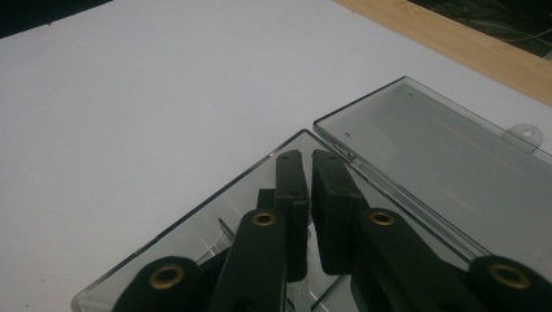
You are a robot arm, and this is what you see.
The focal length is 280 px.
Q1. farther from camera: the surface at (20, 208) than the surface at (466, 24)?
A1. nope

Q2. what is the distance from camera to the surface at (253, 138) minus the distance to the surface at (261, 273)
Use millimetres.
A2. 153

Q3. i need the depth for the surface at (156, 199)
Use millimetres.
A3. 180

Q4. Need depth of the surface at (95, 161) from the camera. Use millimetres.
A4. 196

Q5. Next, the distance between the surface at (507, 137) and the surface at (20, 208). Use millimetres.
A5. 328

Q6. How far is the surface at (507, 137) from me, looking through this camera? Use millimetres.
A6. 199

